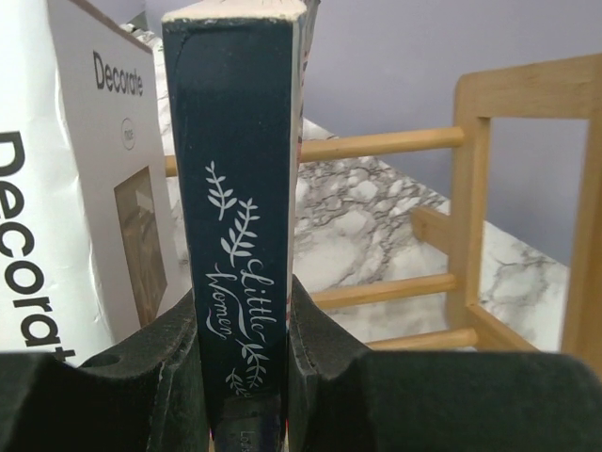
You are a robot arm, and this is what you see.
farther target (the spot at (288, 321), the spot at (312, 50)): spot at (312, 50)
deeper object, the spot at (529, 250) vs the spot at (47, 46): spot at (529, 250)
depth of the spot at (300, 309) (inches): 4.2
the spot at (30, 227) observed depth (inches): 4.5
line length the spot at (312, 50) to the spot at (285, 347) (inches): 16.1
